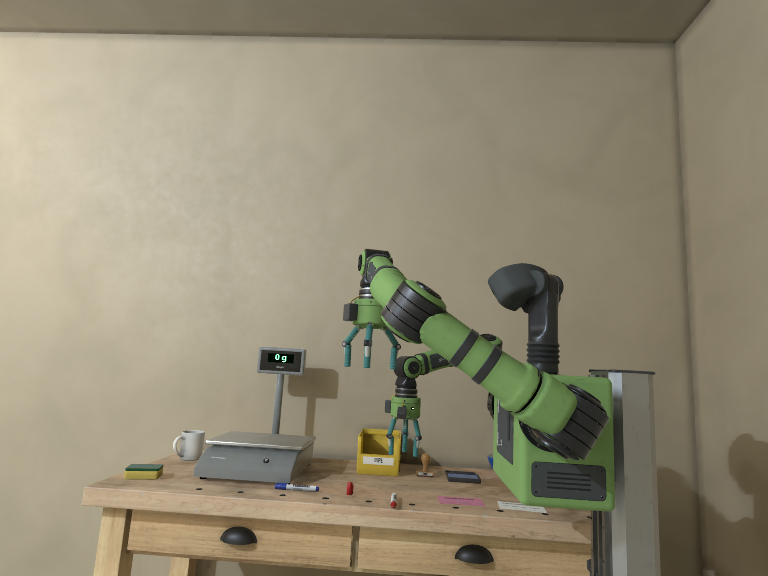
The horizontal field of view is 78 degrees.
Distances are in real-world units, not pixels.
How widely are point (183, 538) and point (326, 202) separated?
4.412ft

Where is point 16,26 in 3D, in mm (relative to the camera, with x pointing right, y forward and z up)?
(-1751, 2247, 1246)

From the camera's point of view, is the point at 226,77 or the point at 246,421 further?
the point at 226,77

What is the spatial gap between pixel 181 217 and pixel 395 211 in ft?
3.105

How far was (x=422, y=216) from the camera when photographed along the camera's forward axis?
2034 millimetres

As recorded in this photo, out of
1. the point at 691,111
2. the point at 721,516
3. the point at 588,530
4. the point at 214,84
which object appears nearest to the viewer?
the point at 588,530

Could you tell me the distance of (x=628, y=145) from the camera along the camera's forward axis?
80.48 inches

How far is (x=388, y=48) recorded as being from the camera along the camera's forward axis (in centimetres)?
217.8

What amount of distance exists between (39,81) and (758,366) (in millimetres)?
3178

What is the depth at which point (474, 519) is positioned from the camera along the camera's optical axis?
1232mm

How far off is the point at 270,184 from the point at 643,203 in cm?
160.9

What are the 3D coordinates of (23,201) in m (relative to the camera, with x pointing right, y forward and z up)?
(-1.631, 2.134, 0.391)

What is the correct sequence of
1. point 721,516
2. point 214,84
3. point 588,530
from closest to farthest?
point 588,530, point 721,516, point 214,84

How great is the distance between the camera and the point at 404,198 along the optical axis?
80.77 inches

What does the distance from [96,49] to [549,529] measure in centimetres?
272.1

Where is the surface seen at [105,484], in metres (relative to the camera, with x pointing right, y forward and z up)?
(-0.782, 1.325, -0.552)

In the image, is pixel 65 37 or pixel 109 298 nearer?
pixel 109 298

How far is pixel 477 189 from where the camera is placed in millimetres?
2043

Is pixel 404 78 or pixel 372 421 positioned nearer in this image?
pixel 372 421

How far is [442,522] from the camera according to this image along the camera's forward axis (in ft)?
4.049

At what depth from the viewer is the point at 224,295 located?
201.6 cm

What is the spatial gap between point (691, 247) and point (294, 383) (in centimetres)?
171.2

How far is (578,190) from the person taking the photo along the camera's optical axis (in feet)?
6.630
